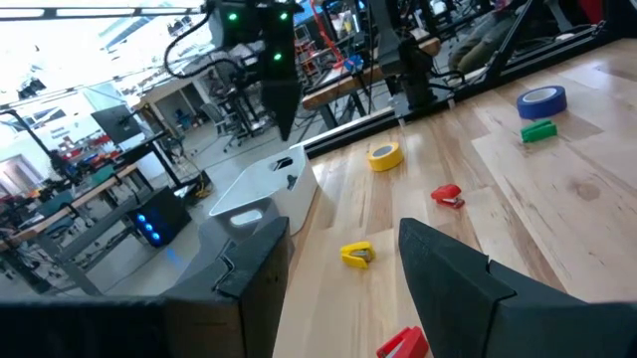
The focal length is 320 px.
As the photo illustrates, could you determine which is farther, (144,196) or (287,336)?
(144,196)

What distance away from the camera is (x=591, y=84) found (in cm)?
49.7

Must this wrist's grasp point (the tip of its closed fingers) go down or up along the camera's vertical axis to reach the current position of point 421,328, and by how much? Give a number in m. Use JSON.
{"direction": "down", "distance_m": 0.106}

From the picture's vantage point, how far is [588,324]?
0.041 metres

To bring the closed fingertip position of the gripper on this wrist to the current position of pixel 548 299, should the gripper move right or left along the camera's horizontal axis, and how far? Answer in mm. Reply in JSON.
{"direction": "right", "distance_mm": 31}

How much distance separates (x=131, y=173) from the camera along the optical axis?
362.8 cm

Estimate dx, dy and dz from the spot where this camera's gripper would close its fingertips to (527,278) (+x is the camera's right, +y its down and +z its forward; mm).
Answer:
(32, 1, -44)

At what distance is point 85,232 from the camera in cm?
305.1

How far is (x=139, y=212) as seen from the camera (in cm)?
325.5

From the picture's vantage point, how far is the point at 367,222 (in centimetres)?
45.4

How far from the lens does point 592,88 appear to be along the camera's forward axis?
1.588ft

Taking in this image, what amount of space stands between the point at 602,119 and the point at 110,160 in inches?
161.85

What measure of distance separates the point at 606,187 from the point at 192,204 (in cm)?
425.7

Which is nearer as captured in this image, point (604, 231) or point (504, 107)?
point (604, 231)

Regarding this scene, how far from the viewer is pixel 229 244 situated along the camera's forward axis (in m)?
0.535

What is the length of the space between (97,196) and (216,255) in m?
3.650

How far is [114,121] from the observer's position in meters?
3.588

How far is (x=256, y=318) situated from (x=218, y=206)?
498 millimetres

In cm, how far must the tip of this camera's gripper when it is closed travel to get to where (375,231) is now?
32.6

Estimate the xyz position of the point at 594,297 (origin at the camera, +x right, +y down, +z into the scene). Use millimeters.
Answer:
(200, 84, 233)

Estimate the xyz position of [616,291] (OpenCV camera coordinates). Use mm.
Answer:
(212, 79, 229)

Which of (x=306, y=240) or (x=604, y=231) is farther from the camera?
(x=306, y=240)

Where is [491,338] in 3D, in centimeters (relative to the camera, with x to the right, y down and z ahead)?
(3.3, 3.0, 6.1)

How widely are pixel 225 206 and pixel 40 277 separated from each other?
3558 millimetres

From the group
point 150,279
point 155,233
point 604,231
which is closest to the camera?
point 604,231

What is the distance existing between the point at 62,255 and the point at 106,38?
3032 mm

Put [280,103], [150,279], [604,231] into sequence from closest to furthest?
[604,231] → [280,103] → [150,279]
